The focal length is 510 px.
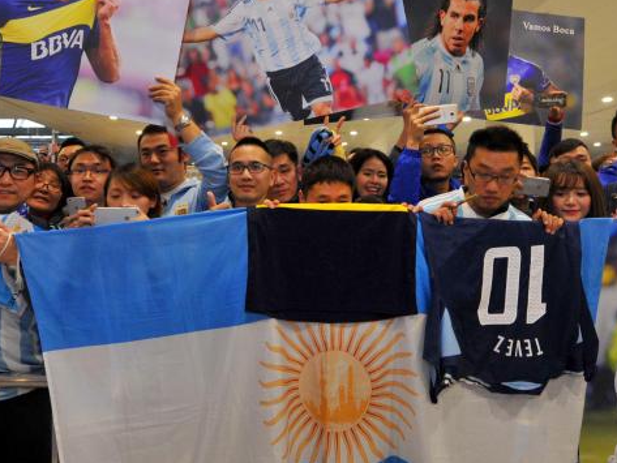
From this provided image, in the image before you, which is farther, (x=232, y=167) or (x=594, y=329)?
(x=232, y=167)

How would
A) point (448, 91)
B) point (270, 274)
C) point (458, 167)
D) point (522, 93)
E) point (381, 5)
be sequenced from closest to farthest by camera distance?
point (270, 274) → point (381, 5) → point (448, 91) → point (458, 167) → point (522, 93)

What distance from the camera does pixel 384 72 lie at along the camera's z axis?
7.62 feet

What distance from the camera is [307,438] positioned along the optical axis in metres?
1.90

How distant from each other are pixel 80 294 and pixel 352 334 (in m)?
0.98

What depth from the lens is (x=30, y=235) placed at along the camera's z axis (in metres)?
1.80

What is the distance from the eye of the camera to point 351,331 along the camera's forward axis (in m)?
1.88

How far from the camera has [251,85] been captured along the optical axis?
2310 millimetres

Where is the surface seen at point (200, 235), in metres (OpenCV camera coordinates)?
(-0.40, 0.01, 1.87)

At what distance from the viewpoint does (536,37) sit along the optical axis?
4495 millimetres

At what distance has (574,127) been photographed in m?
4.70

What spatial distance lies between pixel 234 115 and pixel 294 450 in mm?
1418

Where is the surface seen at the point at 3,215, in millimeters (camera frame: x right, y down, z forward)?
(-1323, -76, 2192)

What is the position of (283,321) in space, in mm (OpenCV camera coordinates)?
(-92, 317, 1880)

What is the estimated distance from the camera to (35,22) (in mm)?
2050

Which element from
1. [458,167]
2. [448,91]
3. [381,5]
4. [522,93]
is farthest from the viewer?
[522,93]

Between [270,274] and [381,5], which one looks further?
[381,5]

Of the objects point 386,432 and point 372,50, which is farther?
point 372,50

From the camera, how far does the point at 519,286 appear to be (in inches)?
75.2

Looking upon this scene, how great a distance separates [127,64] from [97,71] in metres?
0.13

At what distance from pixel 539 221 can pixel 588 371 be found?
1.86 ft

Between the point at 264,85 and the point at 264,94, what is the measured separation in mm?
42

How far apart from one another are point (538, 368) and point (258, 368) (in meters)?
0.99
